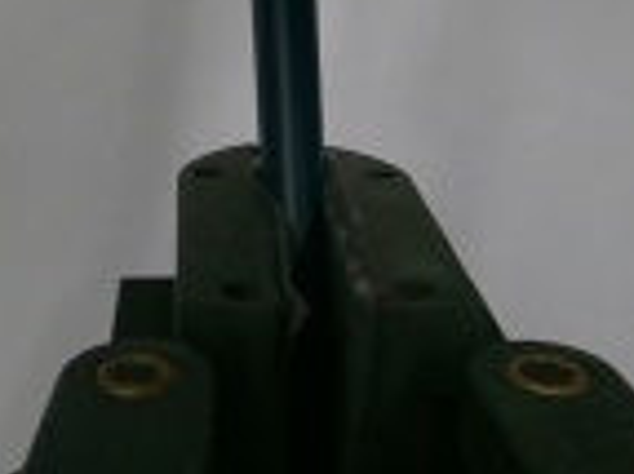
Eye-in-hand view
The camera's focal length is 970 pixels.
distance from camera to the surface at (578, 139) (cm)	16.9
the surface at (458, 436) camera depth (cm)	7.9
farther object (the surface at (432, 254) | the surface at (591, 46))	surface at (591, 46)
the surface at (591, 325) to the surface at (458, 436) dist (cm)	8.7
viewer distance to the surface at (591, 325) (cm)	15.9
